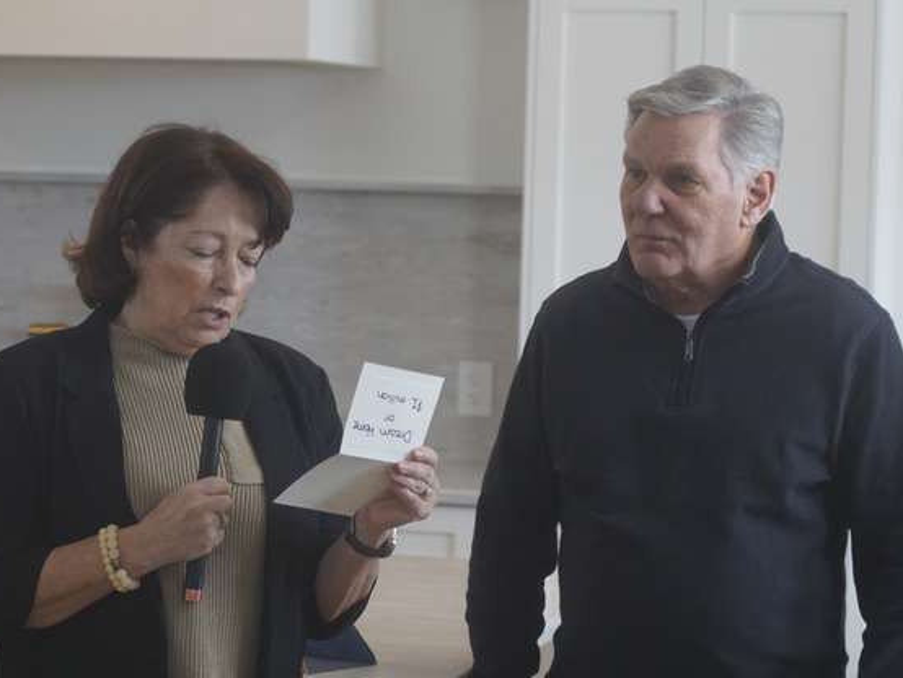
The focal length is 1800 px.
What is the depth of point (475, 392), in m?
4.72
